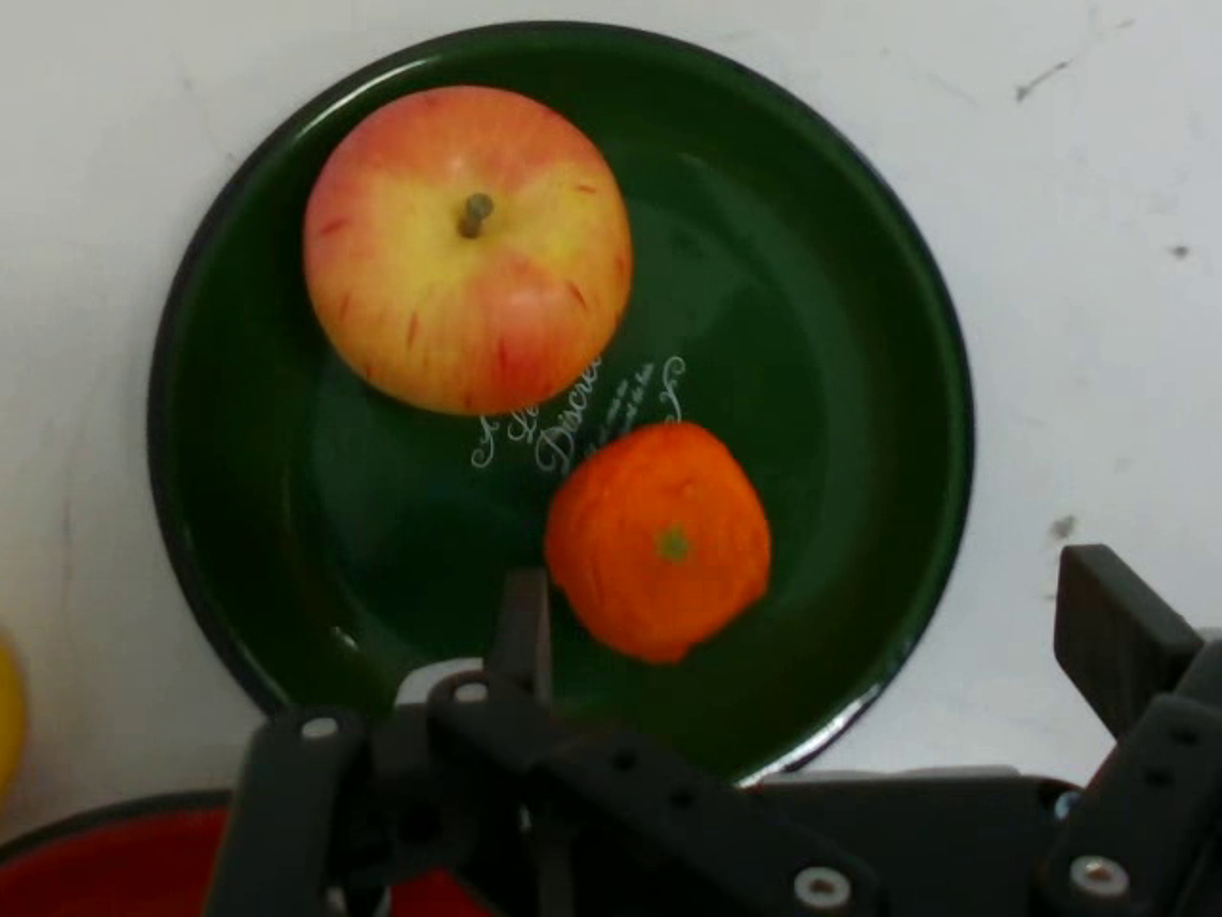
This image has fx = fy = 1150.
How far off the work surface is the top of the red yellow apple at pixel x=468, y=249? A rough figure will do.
It reaches 7 centimeters.
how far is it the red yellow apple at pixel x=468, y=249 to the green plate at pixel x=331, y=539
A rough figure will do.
Around 10 centimeters.
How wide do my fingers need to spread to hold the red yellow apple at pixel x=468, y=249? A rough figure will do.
Close to 8 centimeters.
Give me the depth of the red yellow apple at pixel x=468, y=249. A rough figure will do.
It's about 28 centimeters away.
